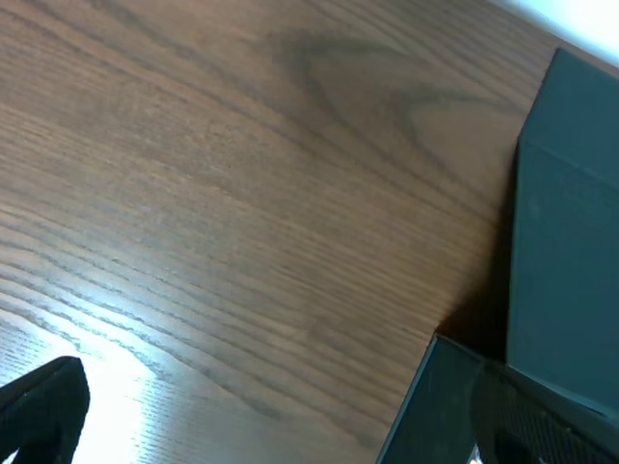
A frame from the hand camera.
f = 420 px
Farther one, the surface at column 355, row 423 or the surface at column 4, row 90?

surface at column 355, row 423

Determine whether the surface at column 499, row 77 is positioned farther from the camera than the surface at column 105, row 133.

Yes

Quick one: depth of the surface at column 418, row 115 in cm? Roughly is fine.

32

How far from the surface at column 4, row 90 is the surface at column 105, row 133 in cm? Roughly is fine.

7

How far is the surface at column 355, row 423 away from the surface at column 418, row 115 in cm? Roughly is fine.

24

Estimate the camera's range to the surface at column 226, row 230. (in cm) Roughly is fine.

30

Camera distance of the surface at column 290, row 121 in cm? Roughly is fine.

30

